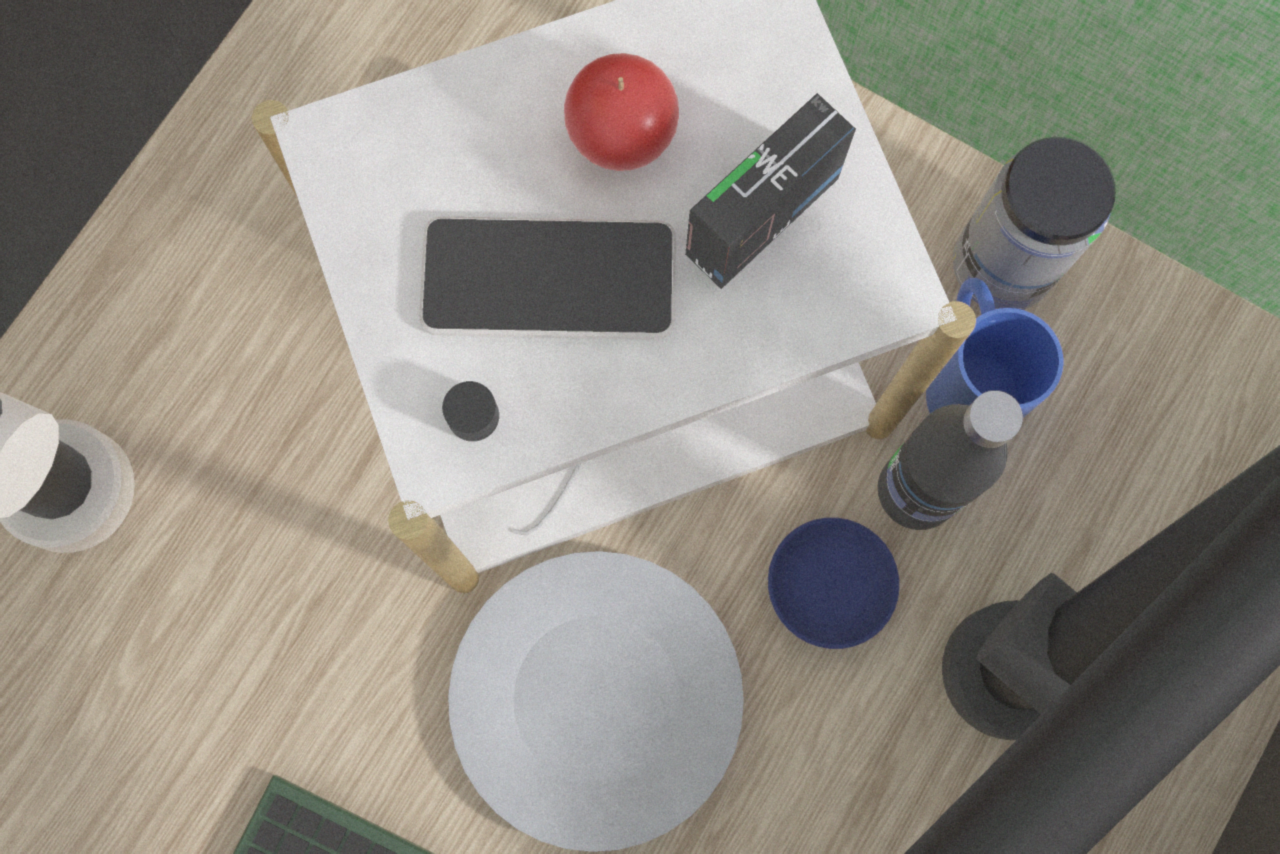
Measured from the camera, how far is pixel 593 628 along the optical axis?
101.8 centimetres

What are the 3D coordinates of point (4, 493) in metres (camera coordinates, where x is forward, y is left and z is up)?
(0.869, 0.385, -0.040)

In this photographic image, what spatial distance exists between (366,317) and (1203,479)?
624mm

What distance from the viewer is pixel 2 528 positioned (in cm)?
103.7

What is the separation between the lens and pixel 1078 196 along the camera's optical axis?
3.063 ft

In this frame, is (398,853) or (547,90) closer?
(547,90)

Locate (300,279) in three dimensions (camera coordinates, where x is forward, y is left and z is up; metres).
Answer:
(1.080, 0.255, 0.111)

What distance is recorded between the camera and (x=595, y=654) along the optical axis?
101.4 centimetres

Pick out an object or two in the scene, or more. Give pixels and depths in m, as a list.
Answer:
- cylinder (470, 411): 0.766 m
- jar (1036, 221): 0.930 m

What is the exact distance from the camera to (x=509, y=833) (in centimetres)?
99.1

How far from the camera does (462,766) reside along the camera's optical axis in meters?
1.001

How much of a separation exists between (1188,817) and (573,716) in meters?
0.432

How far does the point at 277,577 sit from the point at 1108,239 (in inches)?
26.27

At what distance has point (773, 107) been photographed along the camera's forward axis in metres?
0.829

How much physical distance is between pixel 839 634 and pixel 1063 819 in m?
0.395

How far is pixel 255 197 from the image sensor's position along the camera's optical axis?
109.5 centimetres

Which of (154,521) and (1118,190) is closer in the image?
(154,521)

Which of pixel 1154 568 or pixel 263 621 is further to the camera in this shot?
pixel 263 621
